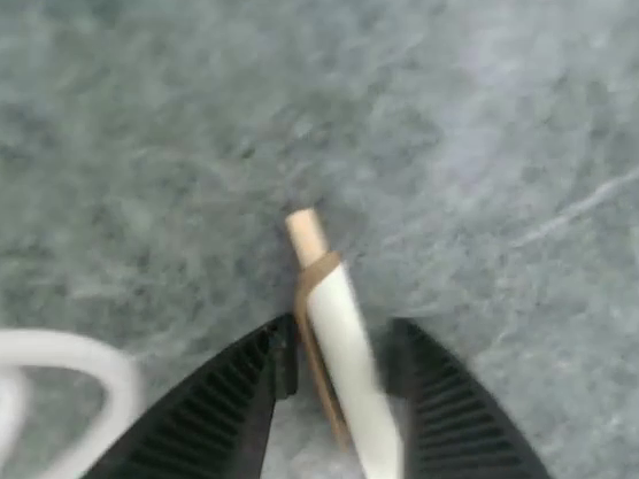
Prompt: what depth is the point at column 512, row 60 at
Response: approximately 11.4 cm

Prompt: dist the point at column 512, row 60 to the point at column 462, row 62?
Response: approximately 1.1 cm

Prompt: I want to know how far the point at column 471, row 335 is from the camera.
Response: approximately 12.4 cm

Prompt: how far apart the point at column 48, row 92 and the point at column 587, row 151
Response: approximately 12.0 cm

